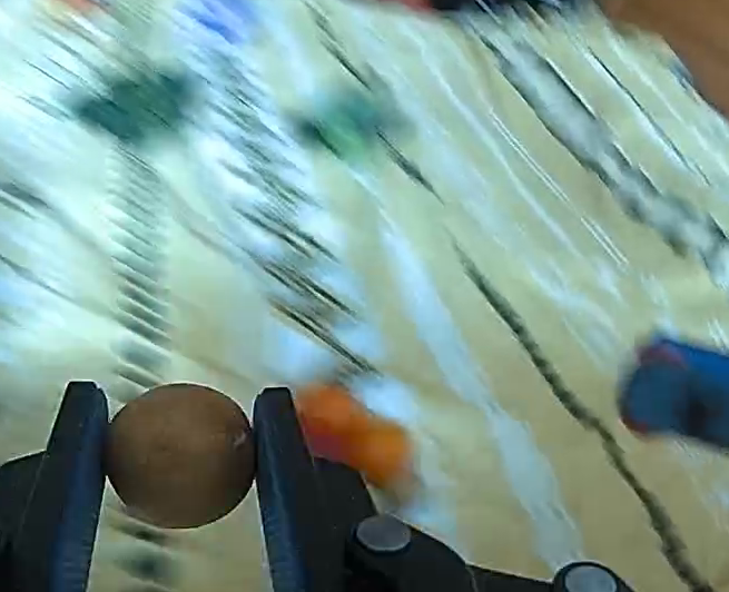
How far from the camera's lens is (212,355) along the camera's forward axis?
0.403 m

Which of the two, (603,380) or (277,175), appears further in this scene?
(277,175)

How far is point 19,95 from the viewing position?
57.5 cm

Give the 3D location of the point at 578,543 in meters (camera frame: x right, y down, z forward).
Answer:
(0.134, 0.146, 0.381)

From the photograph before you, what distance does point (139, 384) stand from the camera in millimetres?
355

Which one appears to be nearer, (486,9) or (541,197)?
(541,197)

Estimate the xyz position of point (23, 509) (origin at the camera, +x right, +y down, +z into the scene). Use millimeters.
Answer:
(-41, 28, 76)

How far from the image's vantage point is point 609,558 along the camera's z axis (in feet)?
1.237

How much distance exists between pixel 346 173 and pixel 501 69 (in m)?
0.539

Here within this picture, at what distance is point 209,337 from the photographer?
0.412m

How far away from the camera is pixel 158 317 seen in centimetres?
40.2

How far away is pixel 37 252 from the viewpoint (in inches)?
15.41

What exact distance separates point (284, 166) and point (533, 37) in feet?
2.315

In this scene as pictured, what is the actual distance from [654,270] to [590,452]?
0.328m

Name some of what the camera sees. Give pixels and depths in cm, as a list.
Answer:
- small round brown fruit [180,454]: 10.4 cm
- orange fruits [356,437]: 38.0 cm
- yellow patterned bedspread [412,270]: 57.0 cm

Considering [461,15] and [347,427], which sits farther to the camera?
[461,15]

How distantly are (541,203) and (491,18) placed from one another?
0.730 meters

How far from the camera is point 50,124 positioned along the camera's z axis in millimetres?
547
